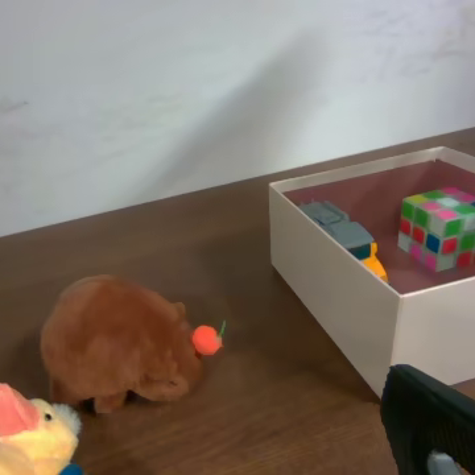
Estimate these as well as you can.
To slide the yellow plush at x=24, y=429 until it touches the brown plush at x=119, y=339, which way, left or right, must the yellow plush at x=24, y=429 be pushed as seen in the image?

right

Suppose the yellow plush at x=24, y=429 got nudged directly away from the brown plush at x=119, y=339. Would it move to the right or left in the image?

left

